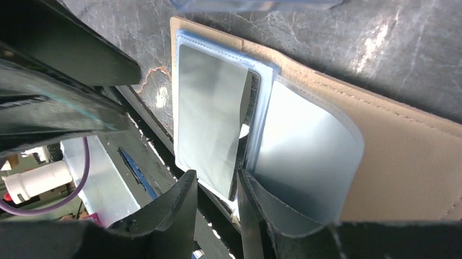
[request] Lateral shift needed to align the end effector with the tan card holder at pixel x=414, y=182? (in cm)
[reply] 6.5 cm to the right.
